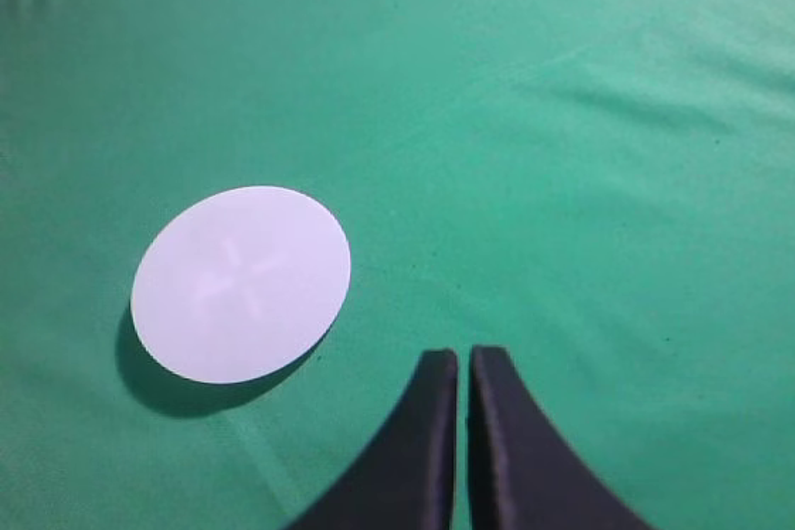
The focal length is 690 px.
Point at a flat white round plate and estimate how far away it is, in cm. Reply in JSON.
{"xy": [243, 282], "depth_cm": 38.2}
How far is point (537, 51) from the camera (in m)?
0.431
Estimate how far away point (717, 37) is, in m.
0.406
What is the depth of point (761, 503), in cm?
28.3
